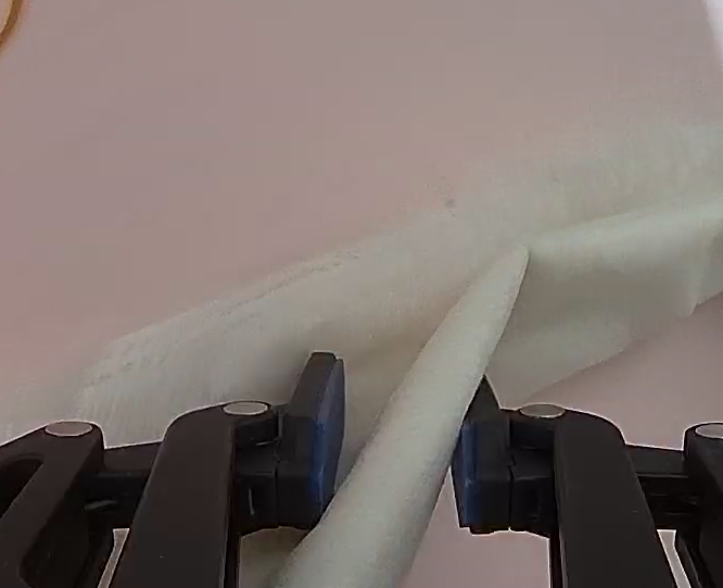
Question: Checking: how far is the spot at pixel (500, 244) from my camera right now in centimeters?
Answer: about 21.9 cm

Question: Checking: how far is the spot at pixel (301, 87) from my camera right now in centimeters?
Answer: about 18.7 cm

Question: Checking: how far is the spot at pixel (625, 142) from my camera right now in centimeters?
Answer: about 27.9 cm

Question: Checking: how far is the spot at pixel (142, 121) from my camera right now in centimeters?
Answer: about 16.0 cm

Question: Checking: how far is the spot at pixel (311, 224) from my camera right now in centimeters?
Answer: about 18.5 cm

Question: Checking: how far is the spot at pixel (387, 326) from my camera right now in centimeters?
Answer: about 18.2 cm

